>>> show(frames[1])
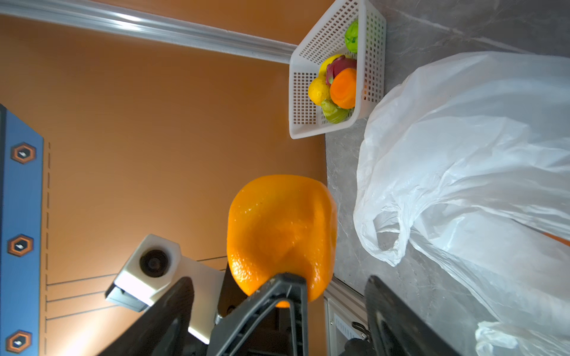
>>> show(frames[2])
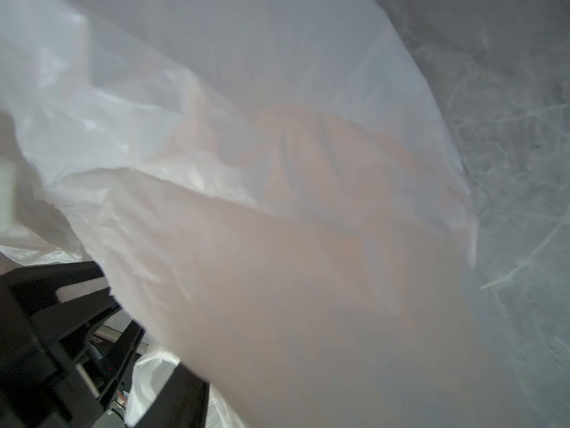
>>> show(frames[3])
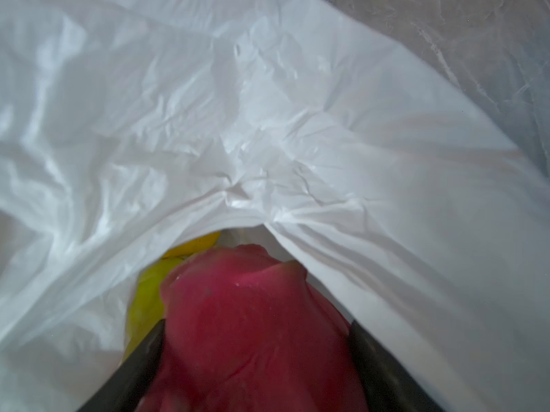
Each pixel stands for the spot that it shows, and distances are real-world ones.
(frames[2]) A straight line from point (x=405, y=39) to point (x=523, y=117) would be 0.076 m long.
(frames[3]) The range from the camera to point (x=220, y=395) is 0.063 m.
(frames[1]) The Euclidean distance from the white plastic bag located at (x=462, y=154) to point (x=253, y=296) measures 0.229 m.
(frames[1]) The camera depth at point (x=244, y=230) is 0.111 m.
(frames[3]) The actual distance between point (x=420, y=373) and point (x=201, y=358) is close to 0.177 m.
